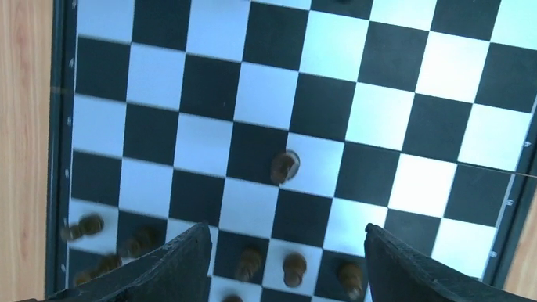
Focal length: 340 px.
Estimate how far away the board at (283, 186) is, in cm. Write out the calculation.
Real span ≈ 31.4 cm
Edge pixels: (54, 186), (535, 186)
Span in the image = 535 - 54 = 481 px
Distance = focal length · real span / span in the image = 340 · 31.4 / 481 = 22.2 cm
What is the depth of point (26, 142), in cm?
24.9
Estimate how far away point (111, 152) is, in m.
0.224
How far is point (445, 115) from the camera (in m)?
0.205
